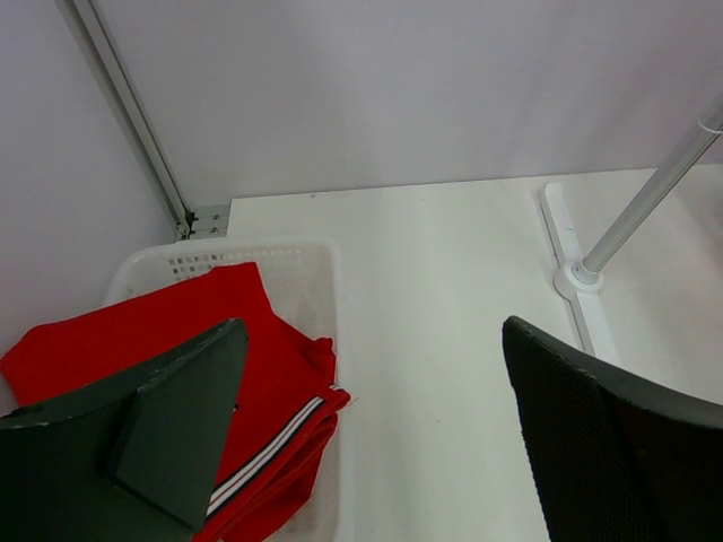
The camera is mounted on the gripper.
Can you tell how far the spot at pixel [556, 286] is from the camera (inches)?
23.3 inches
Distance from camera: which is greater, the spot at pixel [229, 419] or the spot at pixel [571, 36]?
the spot at pixel [571, 36]
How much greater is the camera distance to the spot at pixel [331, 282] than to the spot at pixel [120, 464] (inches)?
16.1 inches
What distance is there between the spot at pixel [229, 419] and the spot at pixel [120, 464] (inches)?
2.3 inches
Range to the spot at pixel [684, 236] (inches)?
25.7 inches
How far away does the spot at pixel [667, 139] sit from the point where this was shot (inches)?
27.9 inches
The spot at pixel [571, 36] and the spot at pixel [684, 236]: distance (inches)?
13.3 inches
